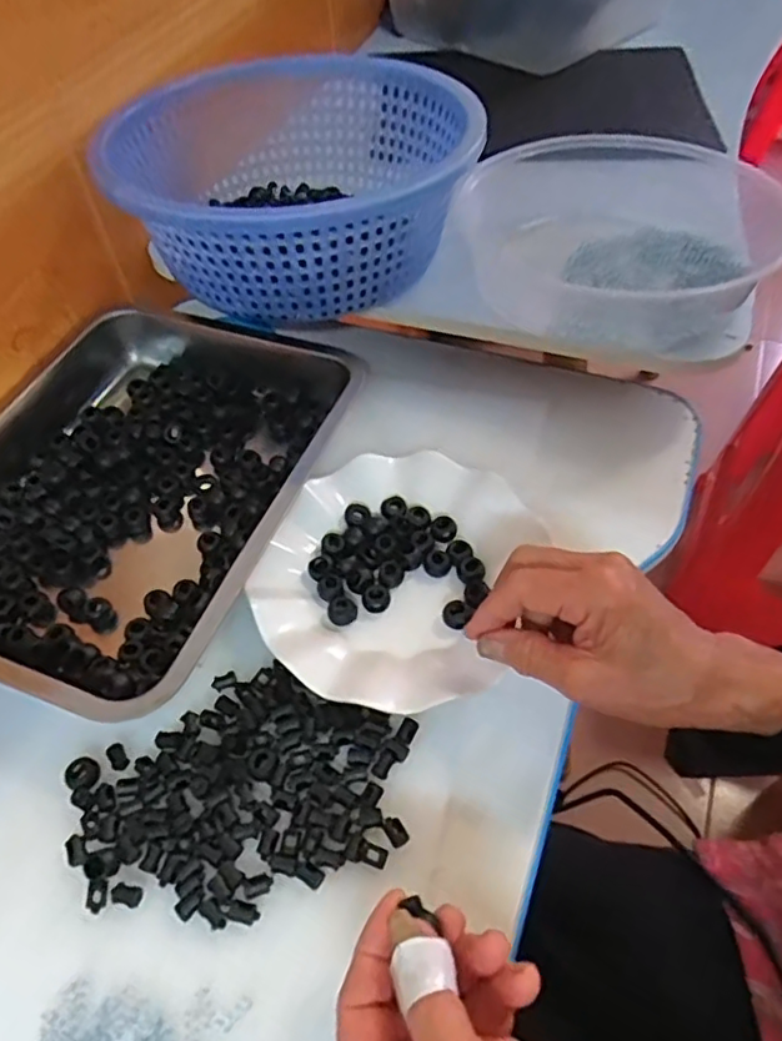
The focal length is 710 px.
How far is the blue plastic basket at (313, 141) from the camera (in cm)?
55.0
